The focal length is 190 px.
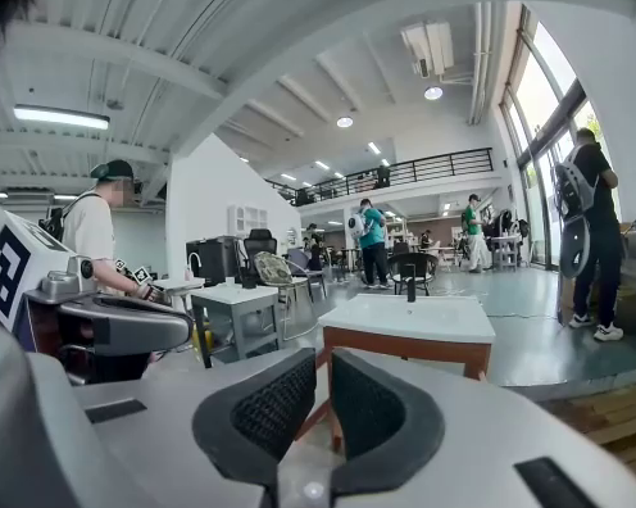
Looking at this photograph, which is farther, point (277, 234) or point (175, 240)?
point (277, 234)

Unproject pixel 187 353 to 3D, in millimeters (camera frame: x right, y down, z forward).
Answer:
(-1502, 1137, 1869)

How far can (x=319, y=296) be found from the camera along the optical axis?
310.5cm

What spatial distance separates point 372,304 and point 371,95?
724.0 cm

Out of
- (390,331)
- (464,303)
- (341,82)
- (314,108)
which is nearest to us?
(390,331)

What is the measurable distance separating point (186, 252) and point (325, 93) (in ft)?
20.646

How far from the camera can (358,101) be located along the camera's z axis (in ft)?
18.360

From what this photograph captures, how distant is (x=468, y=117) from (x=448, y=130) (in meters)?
0.779

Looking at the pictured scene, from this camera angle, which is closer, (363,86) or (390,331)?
(390,331)

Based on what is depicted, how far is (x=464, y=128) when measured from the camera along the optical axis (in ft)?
14.869

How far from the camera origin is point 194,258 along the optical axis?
9.276 feet

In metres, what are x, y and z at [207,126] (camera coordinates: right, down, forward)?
(-1.370, -1.567, 1.975)

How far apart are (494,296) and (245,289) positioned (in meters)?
2.897

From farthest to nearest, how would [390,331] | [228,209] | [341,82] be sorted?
1. [341,82]
2. [228,209]
3. [390,331]

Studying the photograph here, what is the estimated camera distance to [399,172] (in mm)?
6125

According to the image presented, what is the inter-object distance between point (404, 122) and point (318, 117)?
3240mm

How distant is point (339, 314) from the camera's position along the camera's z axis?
0.790 meters

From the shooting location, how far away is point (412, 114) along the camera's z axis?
17.467ft

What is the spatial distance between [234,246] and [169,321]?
3.095m

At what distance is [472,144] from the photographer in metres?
4.516

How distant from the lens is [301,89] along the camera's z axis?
511.4cm

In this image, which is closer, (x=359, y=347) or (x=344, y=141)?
(x=359, y=347)

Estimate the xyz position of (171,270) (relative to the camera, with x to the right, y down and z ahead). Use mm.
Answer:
(-2207, 237, 2546)
